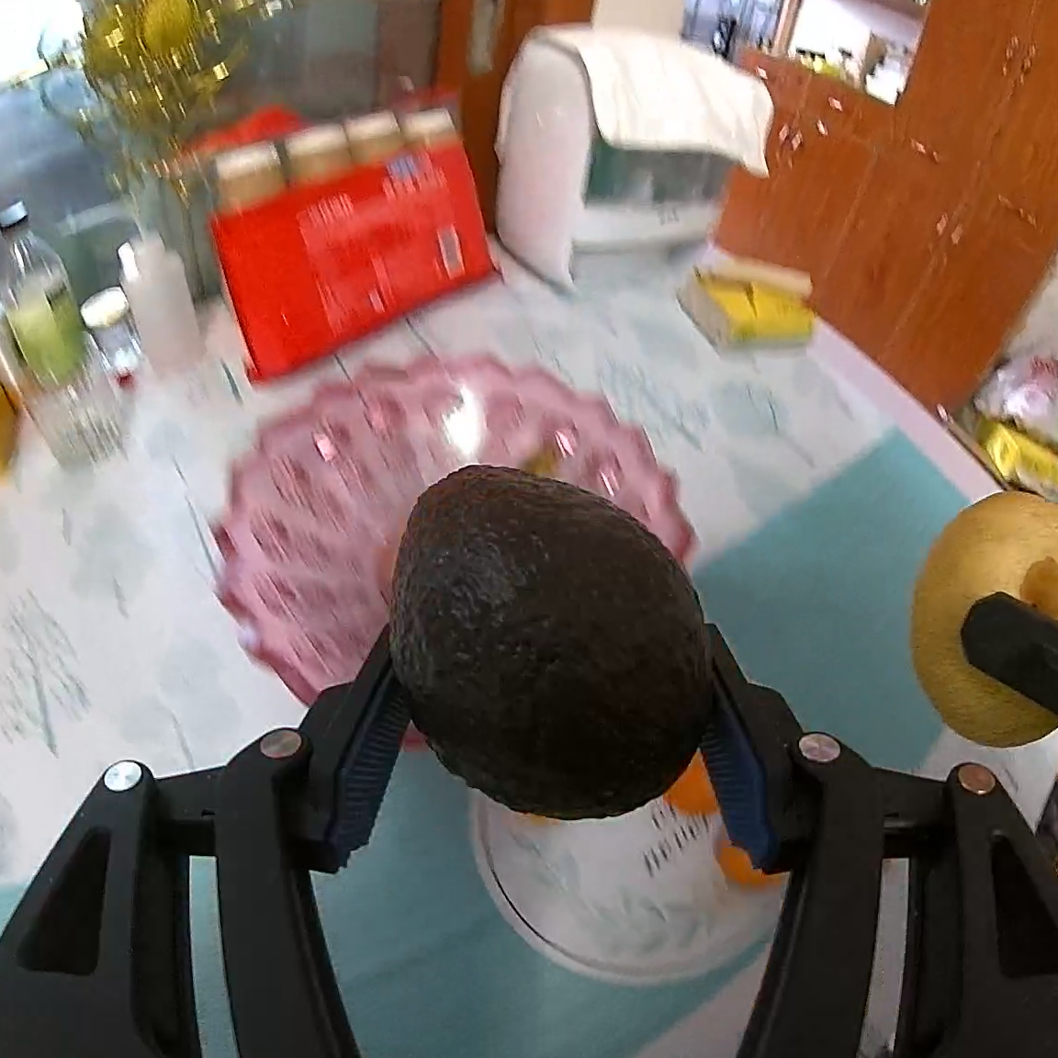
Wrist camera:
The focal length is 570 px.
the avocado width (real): 2 in
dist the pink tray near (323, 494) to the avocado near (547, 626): 12 in
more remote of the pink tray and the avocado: The pink tray
